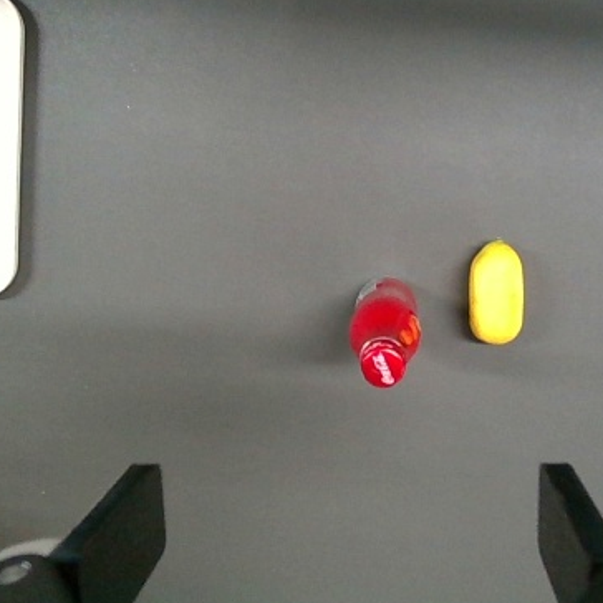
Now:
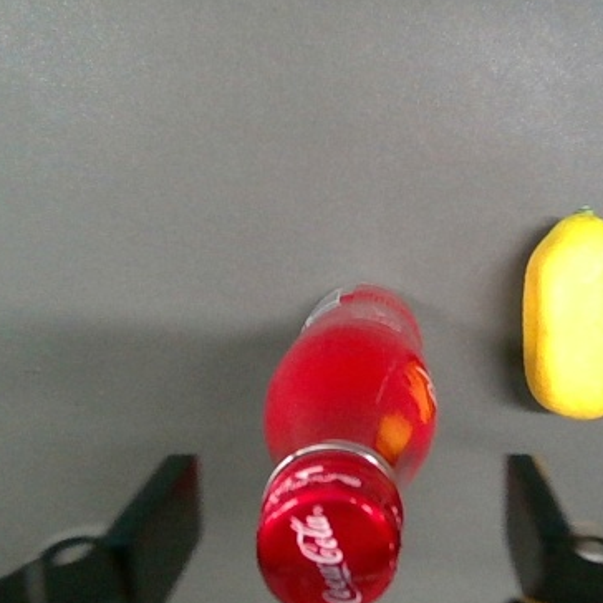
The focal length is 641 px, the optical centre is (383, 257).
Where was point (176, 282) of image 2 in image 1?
[289, 276]
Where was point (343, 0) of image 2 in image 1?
[374, 131]
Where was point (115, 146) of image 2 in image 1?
[257, 207]
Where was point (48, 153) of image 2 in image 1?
[222, 210]
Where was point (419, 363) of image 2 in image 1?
[414, 314]
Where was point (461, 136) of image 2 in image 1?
[436, 200]
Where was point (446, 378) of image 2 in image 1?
[428, 323]
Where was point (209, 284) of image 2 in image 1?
[306, 277]
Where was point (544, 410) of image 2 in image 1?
[478, 340]
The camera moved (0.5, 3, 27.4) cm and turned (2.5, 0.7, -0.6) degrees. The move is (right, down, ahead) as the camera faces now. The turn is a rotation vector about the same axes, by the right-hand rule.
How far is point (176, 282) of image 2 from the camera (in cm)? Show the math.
In image 1: (289, 276)
Lens distortion: small
Corrected for the turn = (289, 276) rotated by (-2.5, -0.7, 0.6) degrees = (280, 303)
Disparity in x = 280 - 176 = 104 px
Pixels from centre = 280 - 383 = -103 px
Depth = (focal length * move right - pixels from centre * move ahead) / disparity = (641 * 0.5 - (-103) * 27.4) / 104 = (320.5 - (-2822.2)) / 104 = 3142.7 / 104 = 30.2 cm
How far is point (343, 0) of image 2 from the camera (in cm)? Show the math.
In image 1: (374, 131)
Lens distortion: small
Corrected for the turn = (374, 131) rotated by (-2.5, -0.7, 0.6) degrees = (367, 160)
Disparity in y = 160 - 0 = 160 px
Pixels from centre = 160 - 257 = -97 px
Depth = (focal length * move down - pixels from centre * move ahead) / disparity = (641 * 3 - (-97) * 27.4) / 160 = (1923 - (-2657.8)) / 160 = 4580.8 / 160 = 28.6 cm
